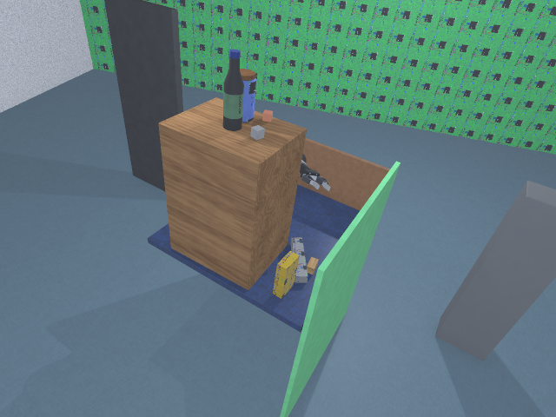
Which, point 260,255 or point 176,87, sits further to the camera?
point 176,87

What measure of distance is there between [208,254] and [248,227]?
0.898ft

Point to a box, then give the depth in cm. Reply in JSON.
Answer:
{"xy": [285, 274], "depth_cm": 122.6}

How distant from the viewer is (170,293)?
2208 millimetres

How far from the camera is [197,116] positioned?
1.186 meters

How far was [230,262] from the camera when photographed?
1292 mm

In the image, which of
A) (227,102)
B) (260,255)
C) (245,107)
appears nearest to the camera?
(227,102)

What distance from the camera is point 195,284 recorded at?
7.481 feet

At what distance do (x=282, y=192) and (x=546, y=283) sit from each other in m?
1.348

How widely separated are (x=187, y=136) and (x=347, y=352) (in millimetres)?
1532

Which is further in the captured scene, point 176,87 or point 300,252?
point 176,87

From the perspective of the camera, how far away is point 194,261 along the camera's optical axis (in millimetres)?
1402

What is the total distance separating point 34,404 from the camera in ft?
5.409

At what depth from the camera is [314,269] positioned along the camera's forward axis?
4.585 ft

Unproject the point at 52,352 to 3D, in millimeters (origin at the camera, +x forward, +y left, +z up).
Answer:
(1845, 1147, -731)

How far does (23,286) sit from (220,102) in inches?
68.91

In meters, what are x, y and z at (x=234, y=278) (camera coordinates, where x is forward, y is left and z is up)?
(1.330, 0.161, -0.256)

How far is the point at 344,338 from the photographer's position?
2.091m

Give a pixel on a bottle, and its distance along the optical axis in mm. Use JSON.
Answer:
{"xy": [233, 94], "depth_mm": 1061}
